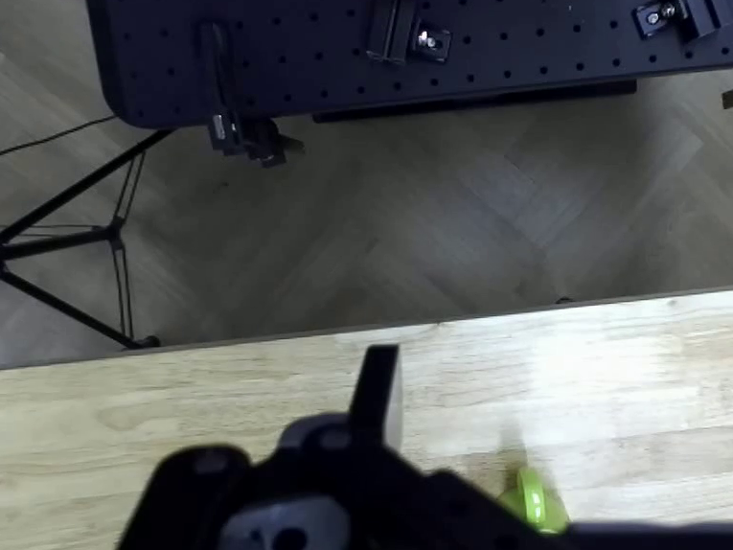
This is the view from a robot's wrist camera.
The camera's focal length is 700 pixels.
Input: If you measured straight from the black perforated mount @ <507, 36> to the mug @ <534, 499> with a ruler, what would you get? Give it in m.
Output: About 0.410 metres
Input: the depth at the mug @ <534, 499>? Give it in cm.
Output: About 61.9 centimetres
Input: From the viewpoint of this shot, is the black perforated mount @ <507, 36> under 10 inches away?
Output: Nope
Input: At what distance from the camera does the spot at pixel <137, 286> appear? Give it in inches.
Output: About 56.2 inches
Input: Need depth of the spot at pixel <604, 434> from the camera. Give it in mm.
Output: About 683 millimetres
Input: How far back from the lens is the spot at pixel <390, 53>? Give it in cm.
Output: About 59.5 centimetres
